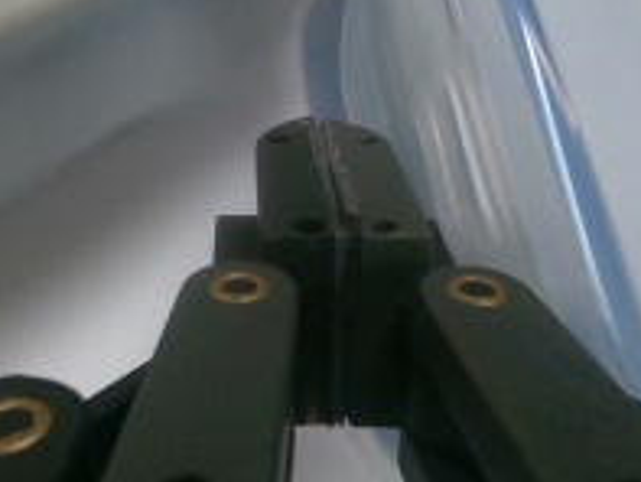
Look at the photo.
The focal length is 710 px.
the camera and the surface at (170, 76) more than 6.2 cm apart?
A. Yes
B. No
A

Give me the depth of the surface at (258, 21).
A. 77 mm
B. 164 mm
B

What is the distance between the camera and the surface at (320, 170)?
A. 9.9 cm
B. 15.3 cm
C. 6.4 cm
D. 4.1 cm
A

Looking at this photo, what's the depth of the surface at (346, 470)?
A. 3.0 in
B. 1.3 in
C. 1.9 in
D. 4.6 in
D

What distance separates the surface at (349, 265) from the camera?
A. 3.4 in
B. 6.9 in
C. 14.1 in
A

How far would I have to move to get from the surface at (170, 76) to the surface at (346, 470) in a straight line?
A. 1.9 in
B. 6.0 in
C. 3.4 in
C

